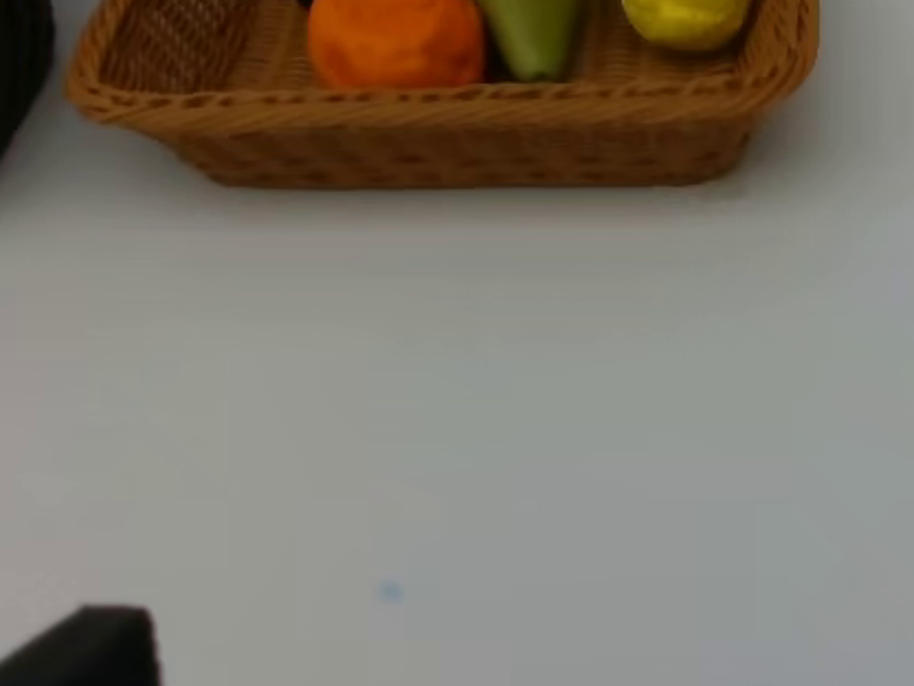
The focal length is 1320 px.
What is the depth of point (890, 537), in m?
0.43
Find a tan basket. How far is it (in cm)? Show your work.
Position in the image: (429, 139)
Edges: (89, 25), (818, 8)
Size in pixels = sqrt((818 - 89)**2 + (25 - 8)**2) = 729 px
Actual size ~ 29.3 cm
Depth = focal length * actual size / size in pixels = 1320 * 29.3 / 729 = 53.1 cm
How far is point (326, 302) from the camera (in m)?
0.52
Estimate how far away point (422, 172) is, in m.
0.55
